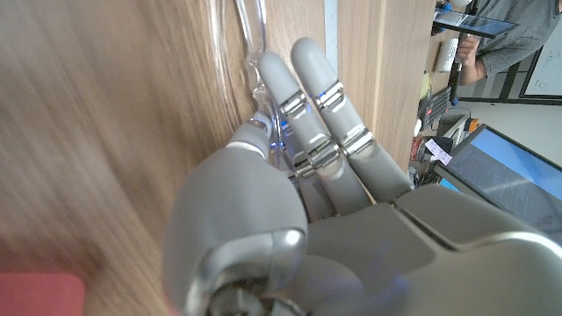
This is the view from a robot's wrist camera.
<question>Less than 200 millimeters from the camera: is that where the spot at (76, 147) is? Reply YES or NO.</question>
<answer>YES</answer>
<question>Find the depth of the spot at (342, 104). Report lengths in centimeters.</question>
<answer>10 centimeters.</answer>
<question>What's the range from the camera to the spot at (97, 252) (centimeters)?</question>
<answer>12 centimeters from the camera.</answer>
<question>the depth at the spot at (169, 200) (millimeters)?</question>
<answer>136 millimeters or so.</answer>
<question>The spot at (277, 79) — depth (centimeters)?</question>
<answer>Approximately 10 centimeters.</answer>
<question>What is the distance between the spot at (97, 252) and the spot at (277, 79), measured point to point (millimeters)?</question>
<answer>142 millimeters or so.</answer>
